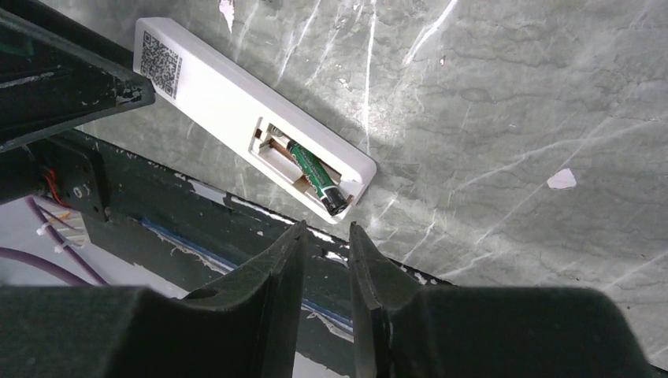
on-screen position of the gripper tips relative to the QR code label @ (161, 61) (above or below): Below.
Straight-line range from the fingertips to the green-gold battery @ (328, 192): 2 cm.
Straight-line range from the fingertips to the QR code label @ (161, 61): 13 cm.
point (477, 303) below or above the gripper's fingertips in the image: Below.
